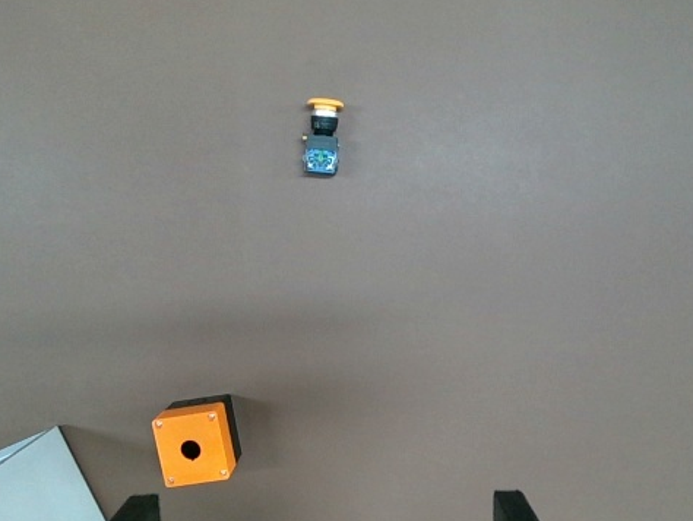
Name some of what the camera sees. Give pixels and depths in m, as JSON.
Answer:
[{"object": "orange cube", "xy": [195, 447], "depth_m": 0.613}]

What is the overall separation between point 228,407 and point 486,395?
0.299m

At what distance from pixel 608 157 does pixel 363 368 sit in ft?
1.184

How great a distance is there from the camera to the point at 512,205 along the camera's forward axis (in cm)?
62.8

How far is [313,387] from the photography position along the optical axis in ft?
2.144

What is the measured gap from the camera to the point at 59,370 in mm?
665

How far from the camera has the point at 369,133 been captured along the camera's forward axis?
631 millimetres

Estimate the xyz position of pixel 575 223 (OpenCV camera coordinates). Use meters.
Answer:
(0.256, -0.041, 0.626)

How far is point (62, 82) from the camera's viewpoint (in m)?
0.643

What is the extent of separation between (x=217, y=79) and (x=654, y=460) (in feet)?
2.182

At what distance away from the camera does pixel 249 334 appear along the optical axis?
65.3 cm

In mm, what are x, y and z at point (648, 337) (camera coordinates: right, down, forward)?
(347, 88, 631)

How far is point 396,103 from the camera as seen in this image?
627 mm

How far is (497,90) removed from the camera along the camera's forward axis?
2.037 feet

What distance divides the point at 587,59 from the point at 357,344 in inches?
15.78
